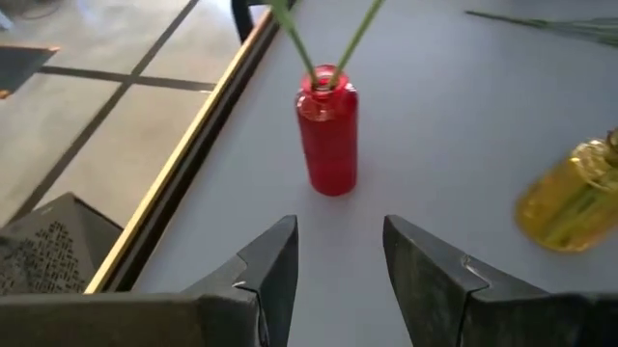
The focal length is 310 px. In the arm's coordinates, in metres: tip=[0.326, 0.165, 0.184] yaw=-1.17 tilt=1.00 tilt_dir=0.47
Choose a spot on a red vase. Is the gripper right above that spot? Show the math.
Red vase: at (328, 130)
Where the gripper would land: (350, 335)
Gap right in the picture ≈ -0.005 m
Gap up in the picture ≈ 0.128 m
Picture right, in the arm's axes = (cos(yaw), sin(yaw)) = (cos(-1.17), sin(-1.17)) = (0.390, -0.921)
Picture up, in the arm's axes = (-sin(yaw), cos(yaw)) = (0.921, 0.390)
Move = gap right · picture right + gap up · picture up = -0.005 · (0.390, -0.921) + 0.128 · (0.921, 0.390) = (0.116, 0.055) m
New position = tip + move = (0.326, 0.165) + (0.116, 0.055) = (0.442, 0.220) m
Distance to move = √(0.116² + 0.055²) = 0.128 m
Lined up (within 0.02 m)? 0.128 ≥ 0.02, so no
